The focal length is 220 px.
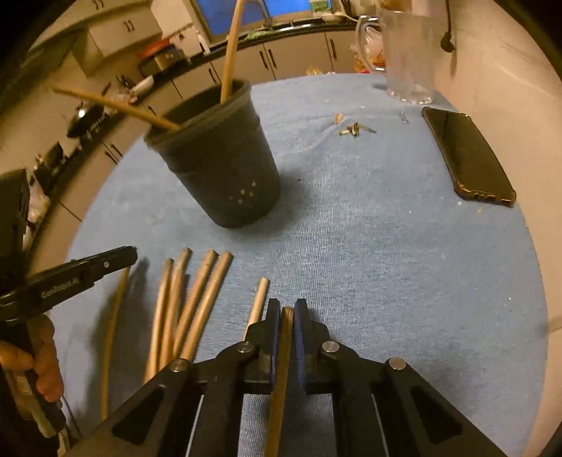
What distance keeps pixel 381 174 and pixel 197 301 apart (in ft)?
0.608

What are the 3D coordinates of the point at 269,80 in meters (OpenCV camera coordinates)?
(-0.093, -1.061, 1.062)

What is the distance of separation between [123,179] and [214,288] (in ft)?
1.153

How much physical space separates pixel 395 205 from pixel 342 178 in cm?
5.2

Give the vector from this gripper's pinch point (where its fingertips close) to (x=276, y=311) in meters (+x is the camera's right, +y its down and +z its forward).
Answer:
(-0.005, -0.003, -0.019)

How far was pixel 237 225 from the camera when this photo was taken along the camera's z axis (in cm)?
17.5

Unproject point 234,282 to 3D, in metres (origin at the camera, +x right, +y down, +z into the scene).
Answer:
(-0.036, 0.025, 0.153)

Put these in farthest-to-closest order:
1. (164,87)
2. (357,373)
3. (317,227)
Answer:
(164,87) → (317,227) → (357,373)

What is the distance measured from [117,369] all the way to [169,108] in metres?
1.573

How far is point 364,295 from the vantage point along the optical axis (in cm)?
12.6

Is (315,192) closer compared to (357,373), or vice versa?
(357,373)

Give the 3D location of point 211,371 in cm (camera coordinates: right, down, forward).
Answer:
(-2.5, 4.3, 6.3)

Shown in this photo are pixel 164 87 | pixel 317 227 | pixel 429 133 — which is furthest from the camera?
pixel 164 87

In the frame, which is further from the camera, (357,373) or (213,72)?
(213,72)

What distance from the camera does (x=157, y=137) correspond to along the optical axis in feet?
0.323

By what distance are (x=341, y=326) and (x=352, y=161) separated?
0.478 ft

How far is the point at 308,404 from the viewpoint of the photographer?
0.102 m

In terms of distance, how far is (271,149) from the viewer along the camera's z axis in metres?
0.221

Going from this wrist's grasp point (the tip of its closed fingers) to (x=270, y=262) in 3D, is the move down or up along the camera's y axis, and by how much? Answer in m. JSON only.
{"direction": "up", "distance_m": 0.027}

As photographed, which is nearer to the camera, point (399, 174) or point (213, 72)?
point (399, 174)

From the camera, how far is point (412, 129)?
190 millimetres

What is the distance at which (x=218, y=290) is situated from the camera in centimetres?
15.3

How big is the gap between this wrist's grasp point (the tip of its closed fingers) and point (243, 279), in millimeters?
41

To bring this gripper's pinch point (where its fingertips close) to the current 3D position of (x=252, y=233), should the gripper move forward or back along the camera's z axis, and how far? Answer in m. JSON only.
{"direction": "forward", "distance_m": 0.042}

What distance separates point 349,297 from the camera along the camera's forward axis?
129 millimetres

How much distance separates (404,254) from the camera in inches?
5.17

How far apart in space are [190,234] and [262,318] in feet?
0.358
